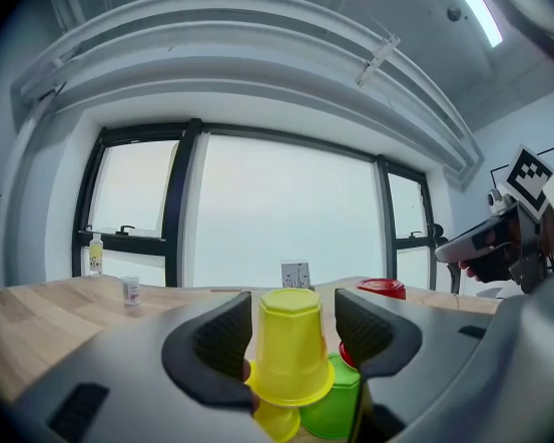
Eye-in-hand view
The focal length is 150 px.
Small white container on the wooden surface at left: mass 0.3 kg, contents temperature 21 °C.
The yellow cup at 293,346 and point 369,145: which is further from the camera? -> point 369,145
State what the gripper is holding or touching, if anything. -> The gripper has a yellow upside-down cup between its black fingers.
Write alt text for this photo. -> A wide-angle view from a robot gripper shows colorful cups over a wooden surface in front of a bright, black-framed window.
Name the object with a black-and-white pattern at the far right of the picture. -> A square fiducial marker
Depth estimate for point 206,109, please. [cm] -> 83.2
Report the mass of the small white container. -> The small white container has a mass of 0.3 kg.
